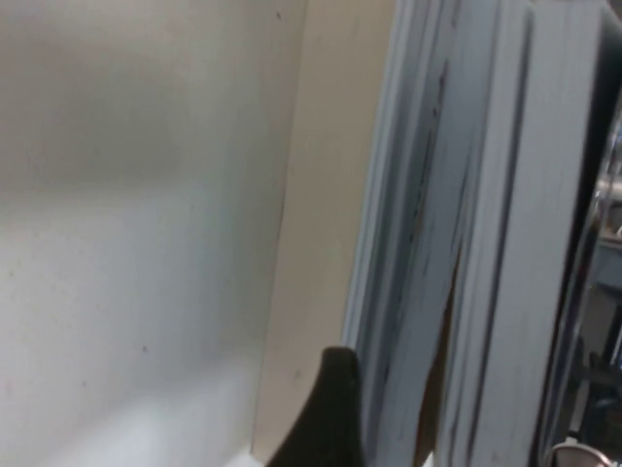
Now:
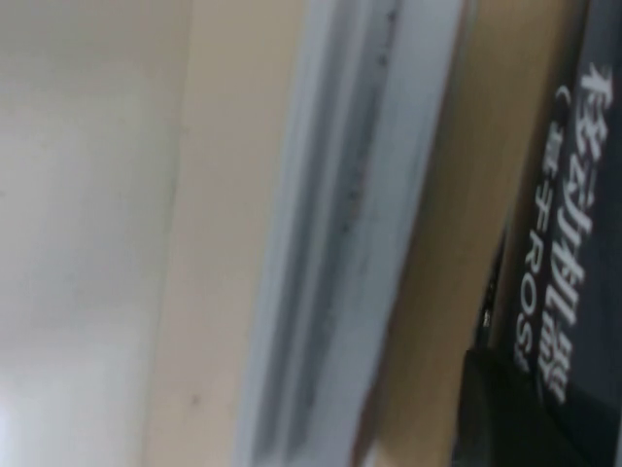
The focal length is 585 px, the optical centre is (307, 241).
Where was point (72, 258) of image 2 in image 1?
[232, 270]
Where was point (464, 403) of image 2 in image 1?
on the gripper
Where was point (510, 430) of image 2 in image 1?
on the gripper
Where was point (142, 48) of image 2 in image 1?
[284, 121]
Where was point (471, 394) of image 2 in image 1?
on the gripper
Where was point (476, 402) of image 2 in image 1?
on the gripper
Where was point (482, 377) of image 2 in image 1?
on the gripper
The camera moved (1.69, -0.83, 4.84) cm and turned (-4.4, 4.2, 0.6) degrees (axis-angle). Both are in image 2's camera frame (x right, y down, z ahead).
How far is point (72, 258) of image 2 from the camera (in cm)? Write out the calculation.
In image 1: (232, 270)
Lens distortion: small
With the camera's turn undone = (232, 270) rotated by (4.4, -4.2, -0.6) degrees = (188, 226)
Disparity in x = 188 - 72 = 116 px
Pixels from centre = 188 - 307 = -119 px
Depth = (focal length * move right - pixels from centre * move ahead) / disparity = (585 * 1.69 - (-119) * 4.84) / 116 = (988.65 - (-575.96)) / 116 = 1564.61 / 116 = 13.5 cm
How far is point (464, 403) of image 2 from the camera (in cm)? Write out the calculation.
In image 1: it moves with the camera, so can't triangulate
Depth ~ 11.0 cm
